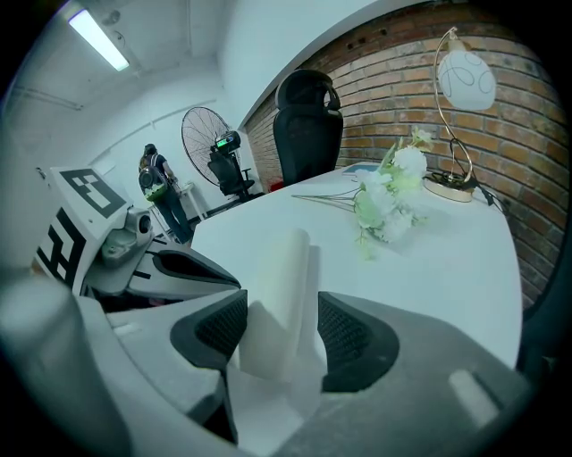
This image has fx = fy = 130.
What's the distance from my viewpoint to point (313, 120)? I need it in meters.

0.415

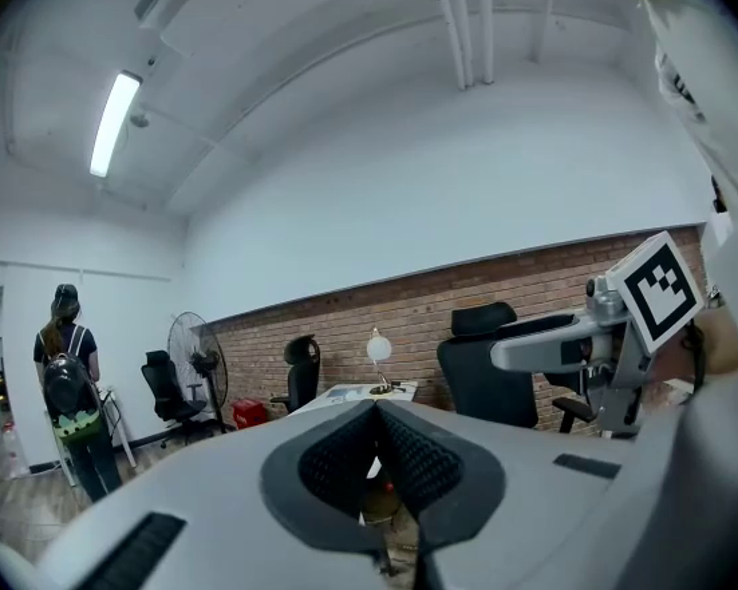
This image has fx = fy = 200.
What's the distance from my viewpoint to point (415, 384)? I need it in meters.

1.168

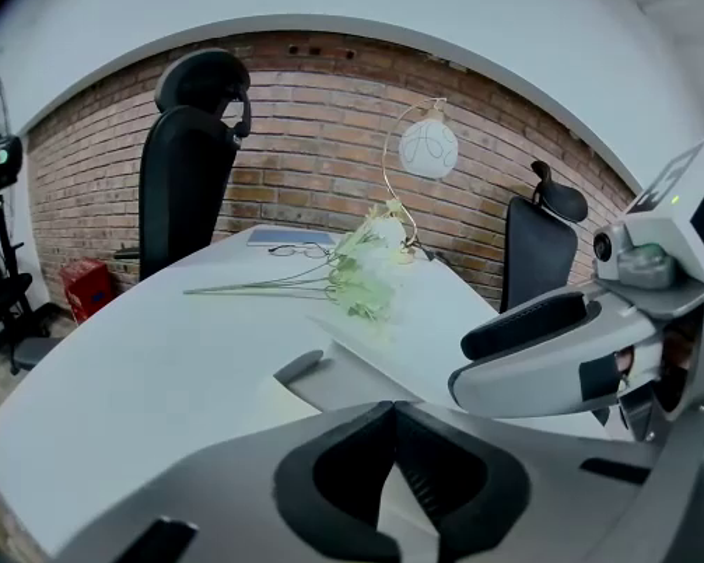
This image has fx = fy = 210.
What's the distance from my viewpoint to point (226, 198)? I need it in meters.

0.741

